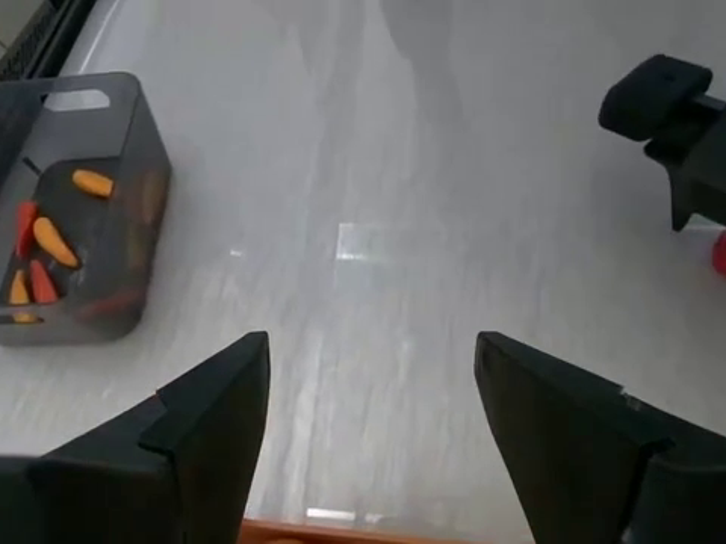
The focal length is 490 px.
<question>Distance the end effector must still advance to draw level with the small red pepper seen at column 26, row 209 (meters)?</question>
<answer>approximately 0.298 meters</answer>
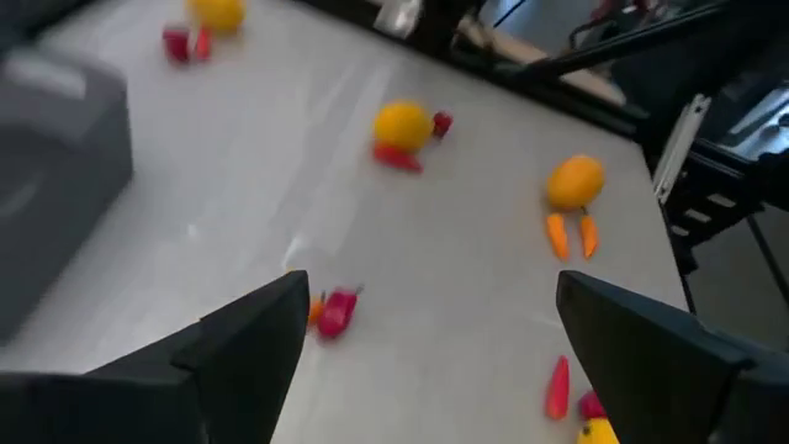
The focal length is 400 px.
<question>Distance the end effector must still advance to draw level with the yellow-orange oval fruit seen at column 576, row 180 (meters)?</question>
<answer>approximately 0.328 meters</answer>
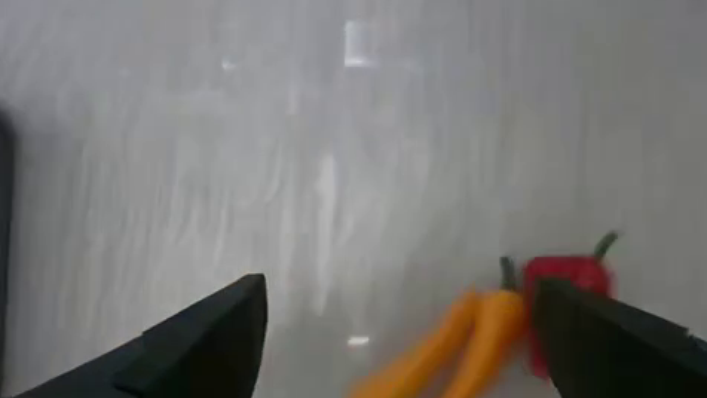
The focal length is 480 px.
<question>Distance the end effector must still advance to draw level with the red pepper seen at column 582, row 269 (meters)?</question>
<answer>approximately 0.024 meters</answer>
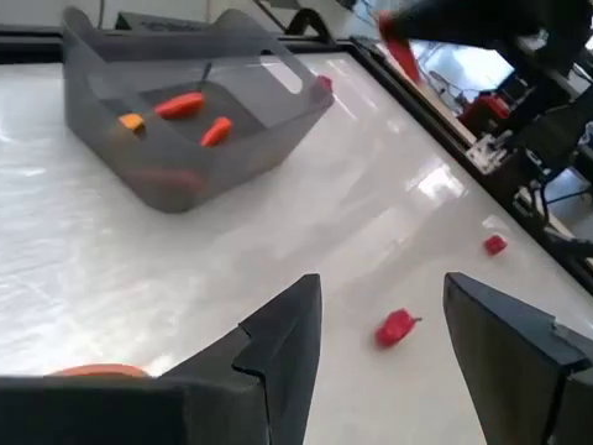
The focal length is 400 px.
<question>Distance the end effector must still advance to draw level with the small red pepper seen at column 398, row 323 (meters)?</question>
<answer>approximately 0.192 meters</answer>
